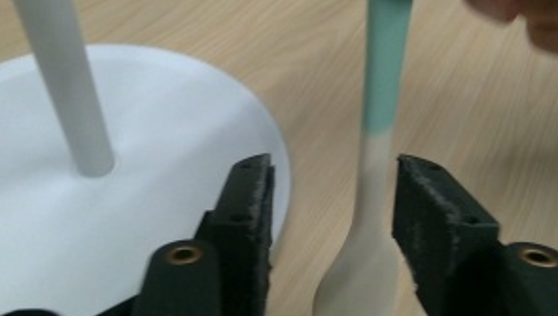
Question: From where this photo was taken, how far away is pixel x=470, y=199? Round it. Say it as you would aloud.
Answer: eight centimetres

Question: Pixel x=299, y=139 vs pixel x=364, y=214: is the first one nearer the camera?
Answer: nope

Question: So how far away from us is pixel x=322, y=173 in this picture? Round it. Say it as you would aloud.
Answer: twenty-five centimetres

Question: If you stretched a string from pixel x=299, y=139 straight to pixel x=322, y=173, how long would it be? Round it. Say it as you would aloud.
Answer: three centimetres

